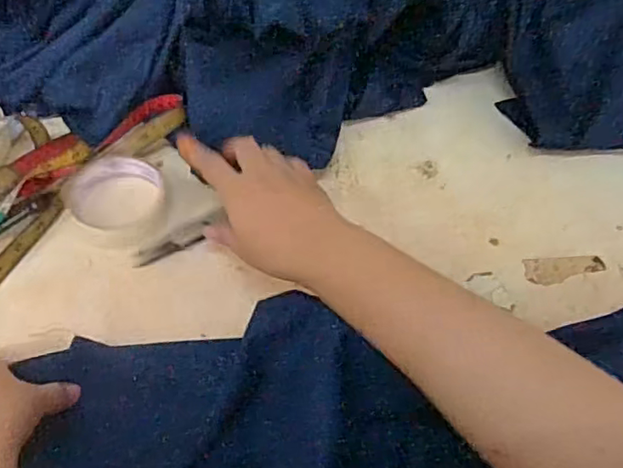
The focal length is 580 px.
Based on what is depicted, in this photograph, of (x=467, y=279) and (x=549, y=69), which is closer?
(x=467, y=279)

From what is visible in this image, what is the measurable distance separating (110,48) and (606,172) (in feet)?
1.541

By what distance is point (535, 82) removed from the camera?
0.567 metres

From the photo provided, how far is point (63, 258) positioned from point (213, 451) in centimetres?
20.7

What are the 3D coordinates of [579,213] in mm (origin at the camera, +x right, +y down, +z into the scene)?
(232, -18, 526)

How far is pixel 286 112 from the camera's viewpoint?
0.490 metres

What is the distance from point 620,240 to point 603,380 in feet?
0.790

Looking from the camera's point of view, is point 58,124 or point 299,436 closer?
point 299,436

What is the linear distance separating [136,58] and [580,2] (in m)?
0.414

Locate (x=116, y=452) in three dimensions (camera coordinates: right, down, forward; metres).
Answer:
(-0.117, 0.130, 0.336)

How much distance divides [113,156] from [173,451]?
0.269 meters

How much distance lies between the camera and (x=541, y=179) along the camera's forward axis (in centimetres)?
53.9

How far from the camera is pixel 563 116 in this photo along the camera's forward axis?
556mm

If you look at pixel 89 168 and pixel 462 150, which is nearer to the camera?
pixel 89 168

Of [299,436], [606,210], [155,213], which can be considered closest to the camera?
[299,436]

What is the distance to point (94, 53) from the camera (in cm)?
52.7

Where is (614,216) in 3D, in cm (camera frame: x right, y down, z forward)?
(26.0, -1.5, 52.2)

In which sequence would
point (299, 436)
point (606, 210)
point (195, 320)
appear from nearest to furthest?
point (299, 436), point (195, 320), point (606, 210)

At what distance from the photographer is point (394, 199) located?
516 millimetres

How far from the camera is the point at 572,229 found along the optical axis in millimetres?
514

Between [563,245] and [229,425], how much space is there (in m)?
0.321

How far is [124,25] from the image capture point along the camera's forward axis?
0.523 metres

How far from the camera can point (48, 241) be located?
0.455m
